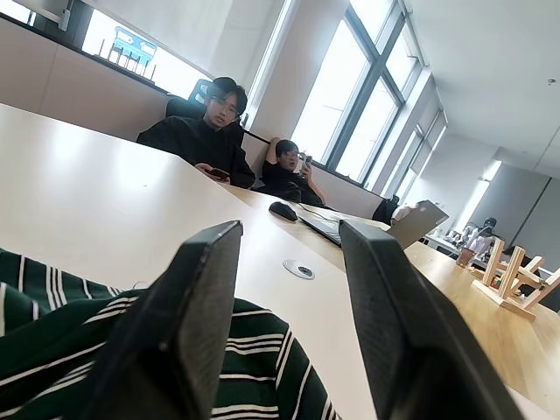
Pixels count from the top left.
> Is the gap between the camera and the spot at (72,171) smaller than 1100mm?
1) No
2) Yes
2) Yes
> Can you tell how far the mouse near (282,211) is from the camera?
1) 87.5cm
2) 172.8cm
1) 87.5cm
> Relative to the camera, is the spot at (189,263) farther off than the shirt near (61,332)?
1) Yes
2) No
2) No
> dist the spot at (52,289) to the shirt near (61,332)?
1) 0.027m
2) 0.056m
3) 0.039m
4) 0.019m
2) 0.056m
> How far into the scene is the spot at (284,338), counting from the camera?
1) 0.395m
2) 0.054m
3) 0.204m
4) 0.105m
3) 0.204m
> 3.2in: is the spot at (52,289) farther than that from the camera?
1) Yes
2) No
1) Yes
